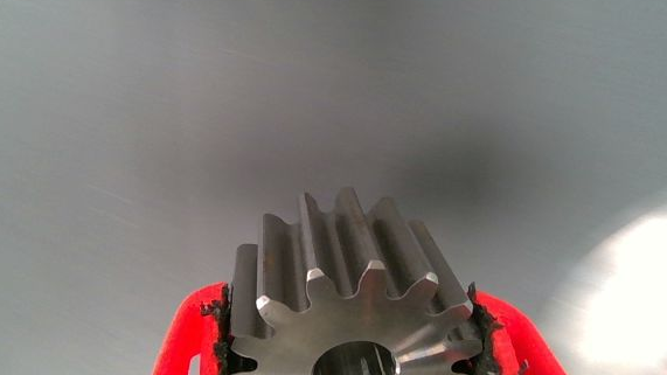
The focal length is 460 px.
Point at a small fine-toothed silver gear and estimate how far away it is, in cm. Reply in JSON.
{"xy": [352, 310], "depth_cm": 7.8}
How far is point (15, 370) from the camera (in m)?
0.203
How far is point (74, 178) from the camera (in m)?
0.150
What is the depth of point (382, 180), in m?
0.148
